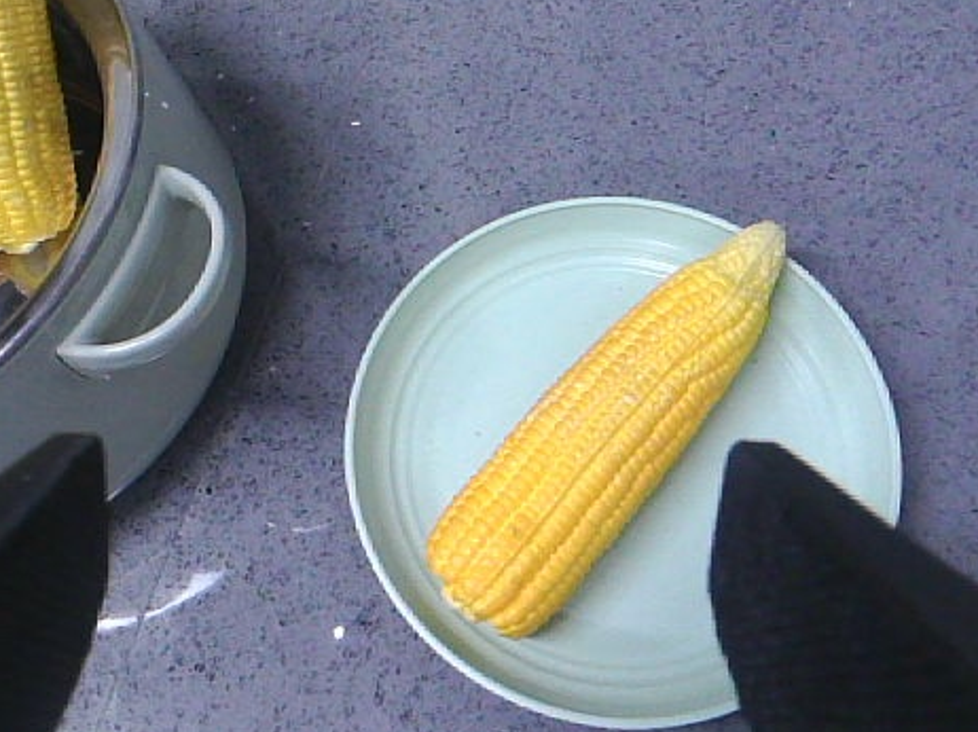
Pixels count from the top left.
the light green plate at x=506, y=307 lateral offset = Right 1.5 in
